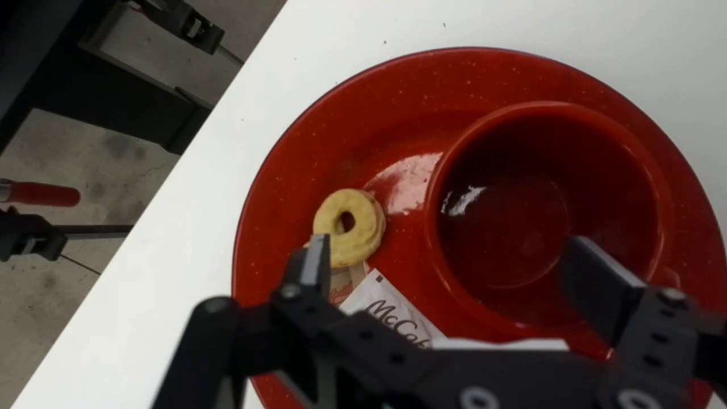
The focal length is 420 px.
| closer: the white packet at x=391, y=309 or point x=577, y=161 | Point x=577, y=161 |
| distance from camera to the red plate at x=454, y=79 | 233 mm |
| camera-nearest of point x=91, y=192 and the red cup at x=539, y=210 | The red cup at x=539, y=210 |
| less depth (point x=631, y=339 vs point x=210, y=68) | Point x=631, y=339 |
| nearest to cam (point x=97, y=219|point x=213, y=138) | Point x=213, y=138 |
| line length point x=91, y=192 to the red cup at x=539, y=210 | 1417 mm |
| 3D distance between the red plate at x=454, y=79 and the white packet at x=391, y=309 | 137 mm |
